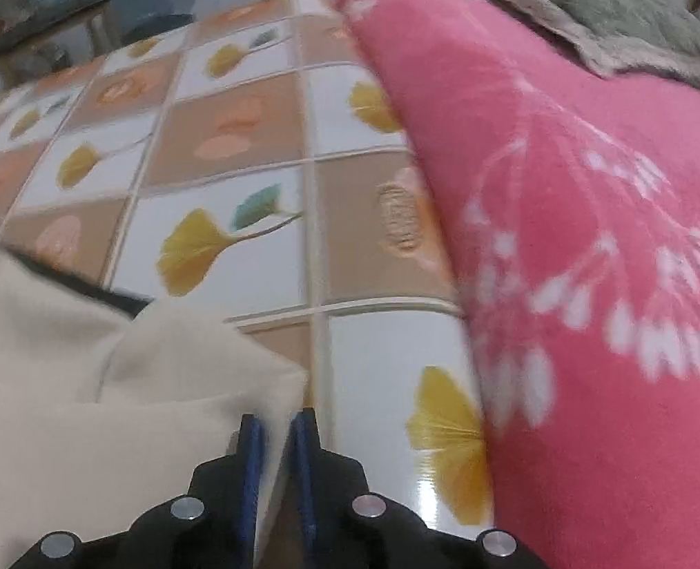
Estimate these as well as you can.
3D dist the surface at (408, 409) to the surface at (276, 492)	0.047 m
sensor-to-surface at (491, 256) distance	0.160 m
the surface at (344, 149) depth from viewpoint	0.215 m
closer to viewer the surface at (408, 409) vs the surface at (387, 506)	the surface at (387, 506)
